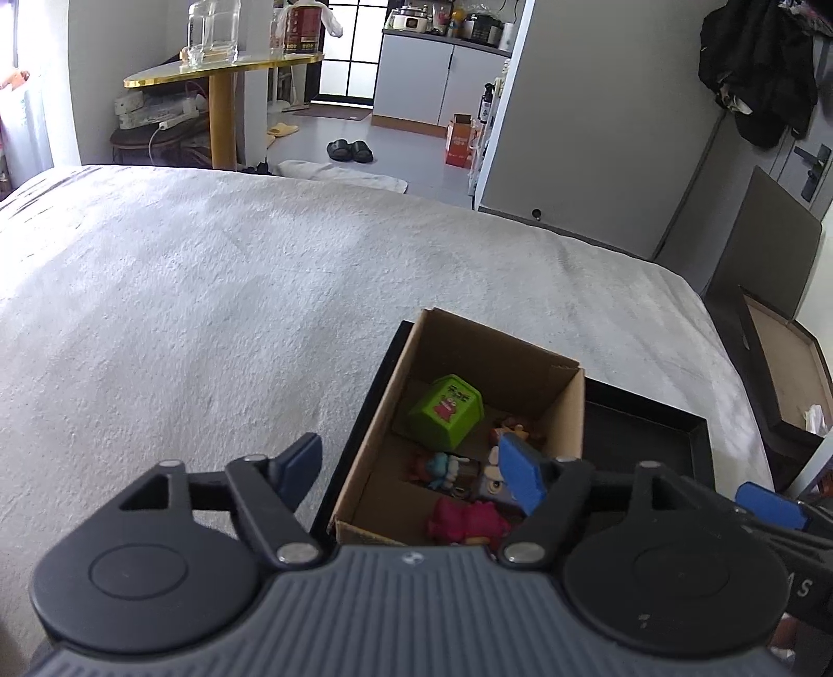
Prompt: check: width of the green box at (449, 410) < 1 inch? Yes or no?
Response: No

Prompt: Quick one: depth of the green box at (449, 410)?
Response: 12 inches

